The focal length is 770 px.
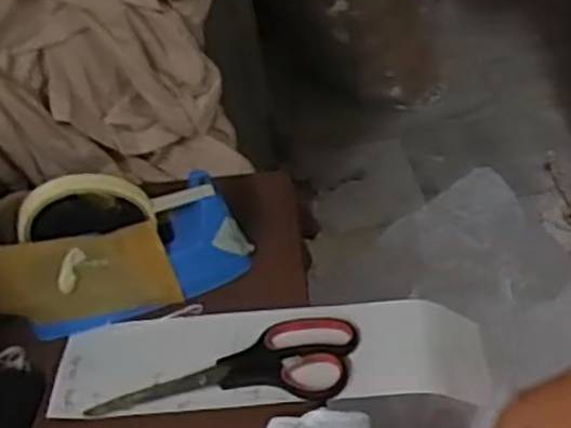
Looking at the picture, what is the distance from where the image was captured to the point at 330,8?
181.0 cm

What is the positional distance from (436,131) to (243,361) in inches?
60.43

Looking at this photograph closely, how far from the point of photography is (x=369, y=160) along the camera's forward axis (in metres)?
1.934

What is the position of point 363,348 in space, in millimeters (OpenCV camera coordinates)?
(58, 99, 560)

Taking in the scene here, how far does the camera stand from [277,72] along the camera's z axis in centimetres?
189.6

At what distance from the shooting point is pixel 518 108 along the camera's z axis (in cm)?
204.6

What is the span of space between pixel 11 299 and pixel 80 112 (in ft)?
0.762

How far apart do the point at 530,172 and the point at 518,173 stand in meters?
0.030

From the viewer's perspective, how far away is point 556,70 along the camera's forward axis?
6.873 ft

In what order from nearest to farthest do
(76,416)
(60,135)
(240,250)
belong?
(76,416) < (240,250) < (60,135)

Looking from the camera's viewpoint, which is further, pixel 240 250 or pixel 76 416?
pixel 240 250

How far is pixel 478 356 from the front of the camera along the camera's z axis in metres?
0.577

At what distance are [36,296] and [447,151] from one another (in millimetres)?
1493

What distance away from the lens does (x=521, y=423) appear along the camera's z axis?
1.709 ft

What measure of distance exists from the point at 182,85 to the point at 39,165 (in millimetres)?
156

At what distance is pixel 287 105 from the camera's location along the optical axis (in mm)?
1925

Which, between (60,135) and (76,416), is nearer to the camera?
(76,416)

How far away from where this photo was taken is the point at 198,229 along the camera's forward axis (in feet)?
1.947

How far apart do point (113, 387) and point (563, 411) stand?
1.039 ft

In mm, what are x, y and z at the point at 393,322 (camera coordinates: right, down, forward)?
(82, 83, 578)

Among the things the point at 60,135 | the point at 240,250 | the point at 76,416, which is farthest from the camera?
the point at 60,135

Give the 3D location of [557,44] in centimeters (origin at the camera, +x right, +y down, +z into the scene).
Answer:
(77.6, -48.5, 214.5)
